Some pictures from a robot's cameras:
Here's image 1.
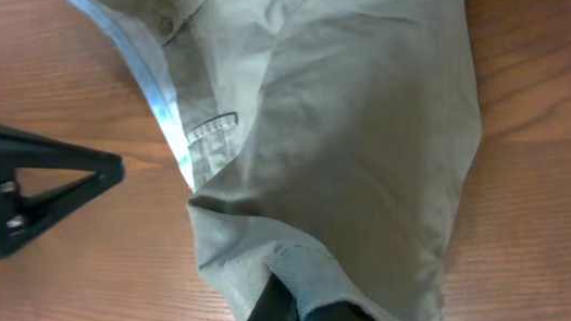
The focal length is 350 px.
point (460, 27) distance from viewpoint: 23.7 cm
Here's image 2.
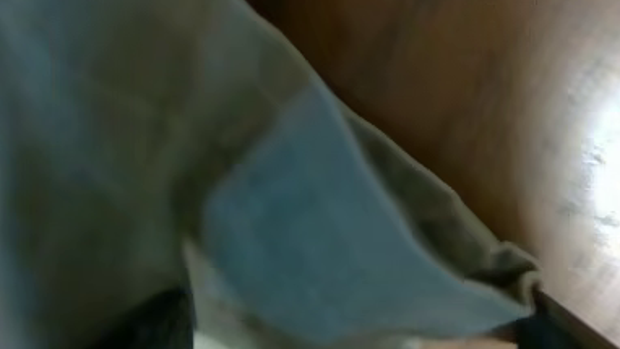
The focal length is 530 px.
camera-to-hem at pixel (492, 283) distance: 9.1 cm
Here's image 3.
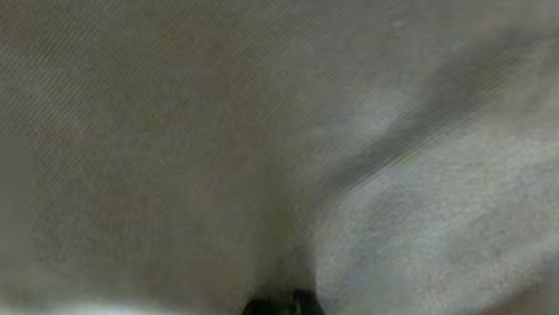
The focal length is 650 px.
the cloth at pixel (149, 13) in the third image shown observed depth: 8.6 cm
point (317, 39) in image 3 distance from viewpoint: 9.2 cm
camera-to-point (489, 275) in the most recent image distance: 11.1 cm
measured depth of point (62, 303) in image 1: 39.6 cm
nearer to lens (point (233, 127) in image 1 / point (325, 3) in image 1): point (325, 3) in image 1
